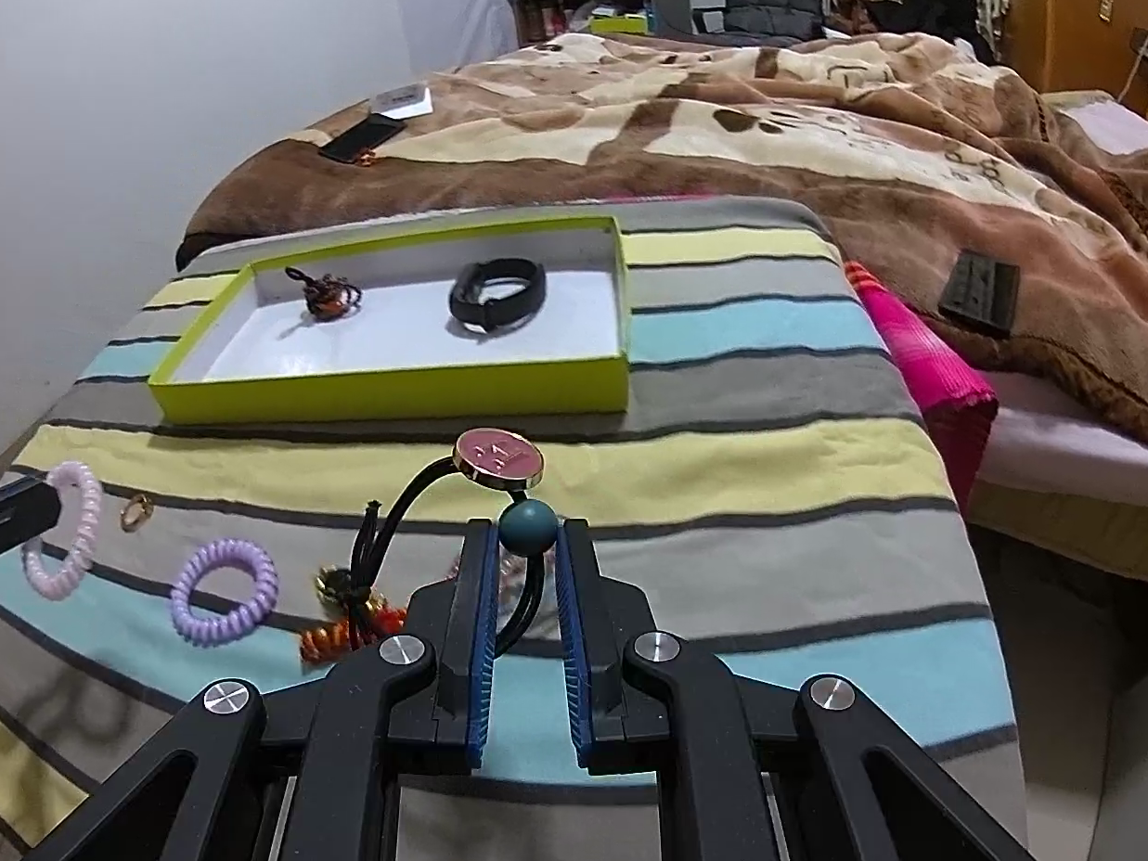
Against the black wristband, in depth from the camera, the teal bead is closer.
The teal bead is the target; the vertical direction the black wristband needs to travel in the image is down.
